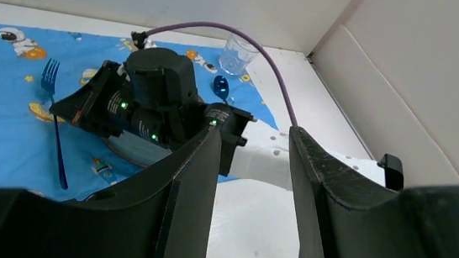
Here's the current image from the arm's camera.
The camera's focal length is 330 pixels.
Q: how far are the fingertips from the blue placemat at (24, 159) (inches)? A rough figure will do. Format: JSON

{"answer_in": 17}

